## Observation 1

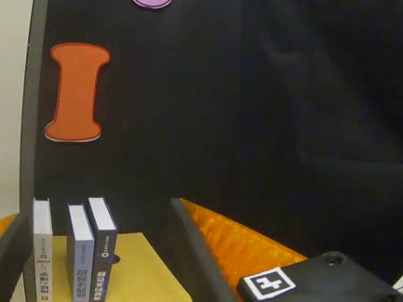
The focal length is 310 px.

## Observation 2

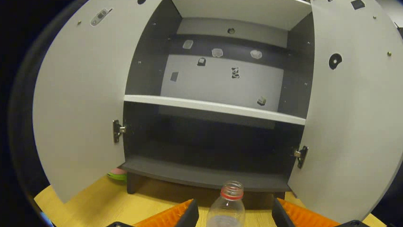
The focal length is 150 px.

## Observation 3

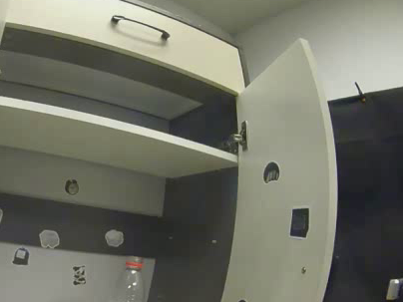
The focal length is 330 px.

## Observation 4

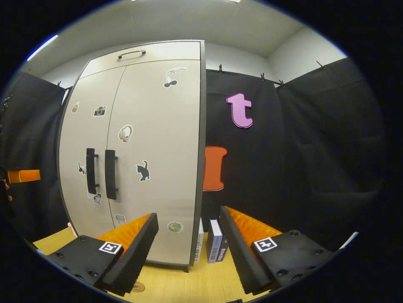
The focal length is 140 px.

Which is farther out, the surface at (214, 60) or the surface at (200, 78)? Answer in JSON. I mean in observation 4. {"answer": "surface at (214, 60)"}
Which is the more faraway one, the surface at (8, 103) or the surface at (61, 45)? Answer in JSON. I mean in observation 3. {"answer": "surface at (61, 45)"}
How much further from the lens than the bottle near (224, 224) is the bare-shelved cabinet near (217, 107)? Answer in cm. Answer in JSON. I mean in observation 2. {"answer_cm": 15.7}
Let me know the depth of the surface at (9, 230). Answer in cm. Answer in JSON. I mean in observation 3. {"answer_cm": 55.8}
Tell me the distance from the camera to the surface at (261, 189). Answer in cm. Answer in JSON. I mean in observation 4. {"answer_cm": 84.3}
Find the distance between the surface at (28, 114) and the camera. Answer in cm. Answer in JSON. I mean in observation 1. {"answer_cm": 30.1}
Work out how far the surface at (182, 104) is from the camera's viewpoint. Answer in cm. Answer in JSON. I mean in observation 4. {"answer_cm": 35.4}
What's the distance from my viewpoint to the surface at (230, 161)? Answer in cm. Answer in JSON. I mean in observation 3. {"answer_cm": 62.3}
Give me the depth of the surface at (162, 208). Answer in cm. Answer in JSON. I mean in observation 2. {"answer_cm": 33.2}
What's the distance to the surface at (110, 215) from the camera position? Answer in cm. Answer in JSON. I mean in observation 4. {"answer_cm": 31.6}
